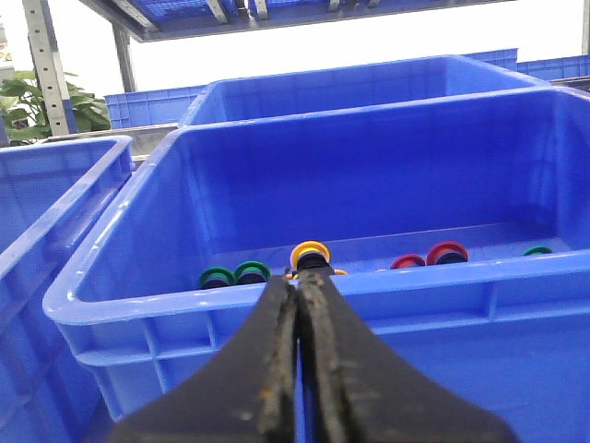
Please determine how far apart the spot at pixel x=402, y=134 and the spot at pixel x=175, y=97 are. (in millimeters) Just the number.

1185

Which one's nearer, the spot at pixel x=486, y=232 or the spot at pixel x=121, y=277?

spot at pixel x=121, y=277

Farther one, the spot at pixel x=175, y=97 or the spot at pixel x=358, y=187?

spot at pixel x=175, y=97

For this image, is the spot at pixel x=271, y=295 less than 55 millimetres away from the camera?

no

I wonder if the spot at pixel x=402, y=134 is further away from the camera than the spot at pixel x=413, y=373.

yes

